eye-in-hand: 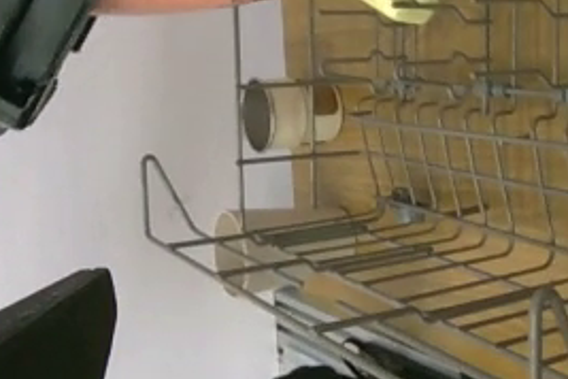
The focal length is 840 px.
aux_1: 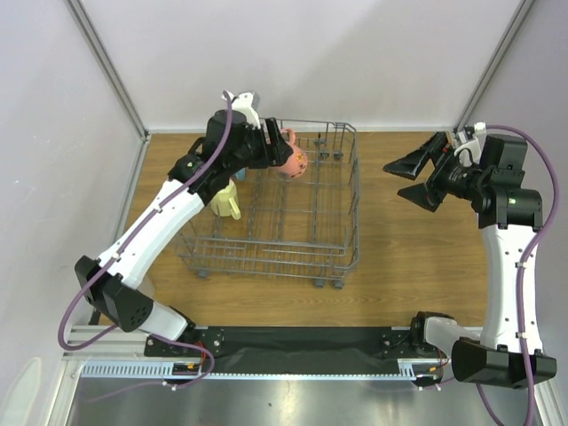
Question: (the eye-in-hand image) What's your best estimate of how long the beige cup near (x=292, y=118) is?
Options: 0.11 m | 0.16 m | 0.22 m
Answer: 0.11 m

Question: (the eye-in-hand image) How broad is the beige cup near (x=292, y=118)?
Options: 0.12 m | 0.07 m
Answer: 0.07 m

